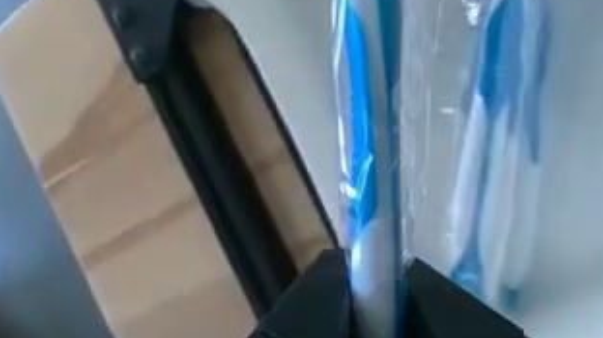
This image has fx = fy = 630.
Is it the spot at (72, 82) or the spot at (294, 155) that's farther from the camera?
Answer: spot at (72, 82)
What's the distance between the spot at (0, 205) and the spot at (524, 323) in mm? Just the number.
Answer: 1661
quick check: the spot at (18, 313) or the spot at (55, 18) closer to cam?
Answer: spot at (55, 18)
Can you tell how far the spot at (277, 124) is from the camera in mm? Just the number.
Answer: 278
how far away is the spot at (524, 323) from the camera in this shot
Use mm. Just the number.
Answer: 250
How far off is the spot at (0, 205) from whoever took this picture in mm? Just the number.
Answer: 1657
